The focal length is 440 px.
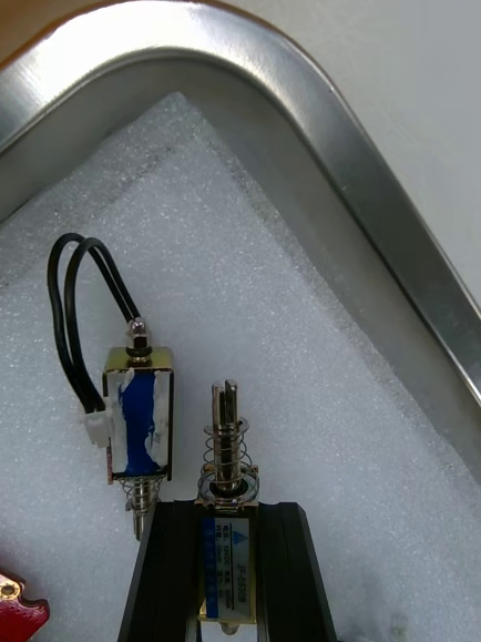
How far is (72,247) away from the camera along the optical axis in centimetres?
10.4

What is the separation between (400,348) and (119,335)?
0.240 ft

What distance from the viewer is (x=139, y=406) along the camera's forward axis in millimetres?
99

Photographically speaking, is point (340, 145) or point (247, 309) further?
point (247, 309)

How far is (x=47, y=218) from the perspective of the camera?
0.102 meters

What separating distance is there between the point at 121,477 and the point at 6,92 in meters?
0.083

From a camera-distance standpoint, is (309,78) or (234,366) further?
(234,366)

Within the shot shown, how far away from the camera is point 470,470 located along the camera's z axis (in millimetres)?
132

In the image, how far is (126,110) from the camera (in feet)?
0.310

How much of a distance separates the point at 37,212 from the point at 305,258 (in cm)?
6.7

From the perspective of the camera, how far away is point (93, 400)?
0.099 metres

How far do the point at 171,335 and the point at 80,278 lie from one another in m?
0.027

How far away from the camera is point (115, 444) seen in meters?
0.101

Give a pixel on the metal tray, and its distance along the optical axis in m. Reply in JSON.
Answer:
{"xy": [306, 112], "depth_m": 0.082}

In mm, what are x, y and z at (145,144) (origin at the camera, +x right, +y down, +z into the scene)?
(-23, -42, 102)

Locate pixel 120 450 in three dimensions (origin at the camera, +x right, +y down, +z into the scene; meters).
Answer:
(-0.028, 0.030, 0.101)

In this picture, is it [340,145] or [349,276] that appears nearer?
[340,145]

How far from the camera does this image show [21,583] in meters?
0.116
